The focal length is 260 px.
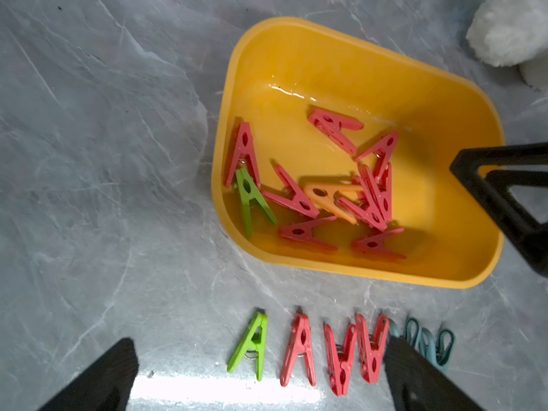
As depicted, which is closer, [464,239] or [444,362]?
[464,239]

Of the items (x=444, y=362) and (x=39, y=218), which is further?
(x=444, y=362)

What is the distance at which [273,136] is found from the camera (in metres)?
0.239

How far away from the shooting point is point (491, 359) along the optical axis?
11.46 inches

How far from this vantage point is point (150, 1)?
223 millimetres

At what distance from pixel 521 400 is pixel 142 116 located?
482 mm

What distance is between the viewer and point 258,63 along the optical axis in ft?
0.693

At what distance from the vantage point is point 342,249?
24.3cm

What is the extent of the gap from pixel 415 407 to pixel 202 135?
0.214m

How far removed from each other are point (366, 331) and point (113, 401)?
217 mm

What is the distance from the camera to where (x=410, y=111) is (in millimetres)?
263

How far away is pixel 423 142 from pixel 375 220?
10.7cm

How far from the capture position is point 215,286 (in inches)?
8.50

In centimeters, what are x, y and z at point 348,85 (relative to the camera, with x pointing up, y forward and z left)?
(10.3, 23.8, -6.8)

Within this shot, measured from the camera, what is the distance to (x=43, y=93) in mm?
193

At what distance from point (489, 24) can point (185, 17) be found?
1.000 feet

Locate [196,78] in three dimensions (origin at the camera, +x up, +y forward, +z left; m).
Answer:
(0.107, 0.228, 0.070)

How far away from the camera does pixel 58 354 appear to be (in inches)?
7.11

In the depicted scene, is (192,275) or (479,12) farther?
(479,12)

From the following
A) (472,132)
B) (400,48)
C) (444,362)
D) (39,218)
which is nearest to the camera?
(39,218)

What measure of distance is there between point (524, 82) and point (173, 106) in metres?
0.448

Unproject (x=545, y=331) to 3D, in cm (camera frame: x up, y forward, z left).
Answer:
(-14.1, 31.8, -32.5)

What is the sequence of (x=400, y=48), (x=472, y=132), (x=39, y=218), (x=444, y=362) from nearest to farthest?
(x=39, y=218) < (x=472, y=132) < (x=444, y=362) < (x=400, y=48)
